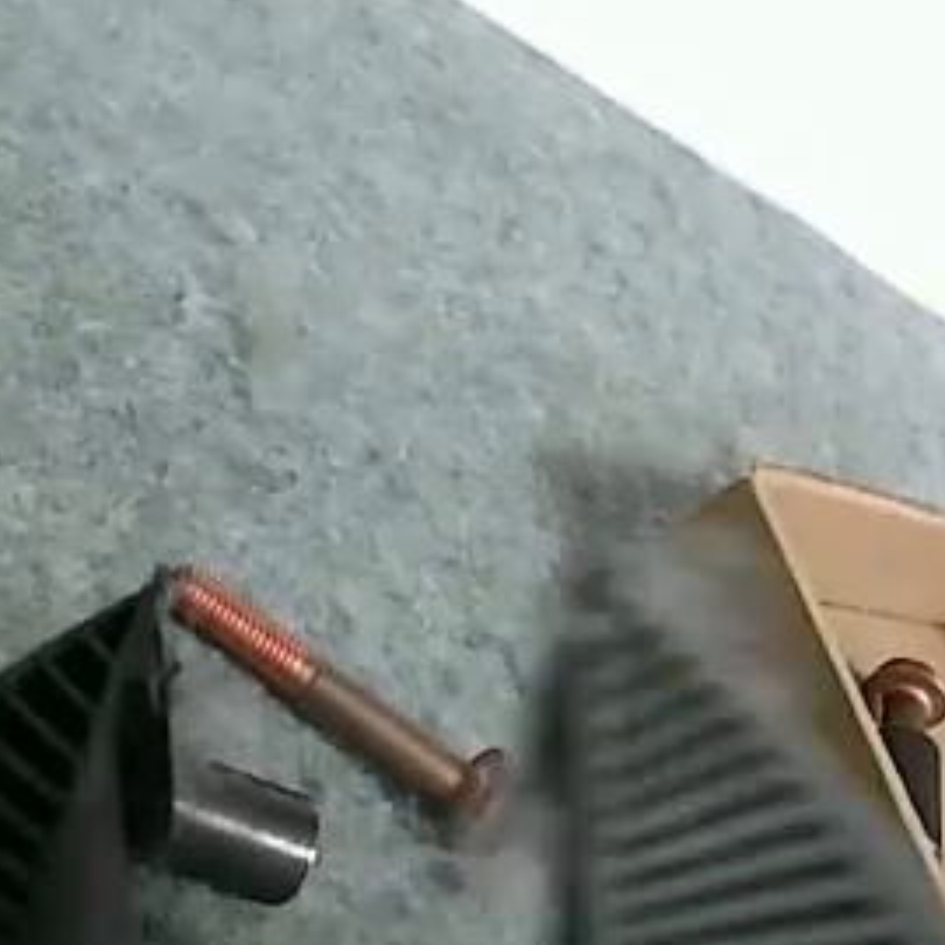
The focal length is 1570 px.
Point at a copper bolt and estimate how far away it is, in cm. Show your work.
Pixel: (456, 785)
Edges: (195, 571), (487, 805)
Span in pixels = √((487 − 195)² + (805 − 571)²) = 374 px
Physical span ≈ 6.4 cm
Depth = focal length × physical span ÷ span in pixels = 1570 × 6.4 ÷ 374 = 26.9 cm
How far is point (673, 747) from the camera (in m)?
0.10
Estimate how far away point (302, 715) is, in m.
0.27
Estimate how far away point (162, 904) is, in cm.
23.2
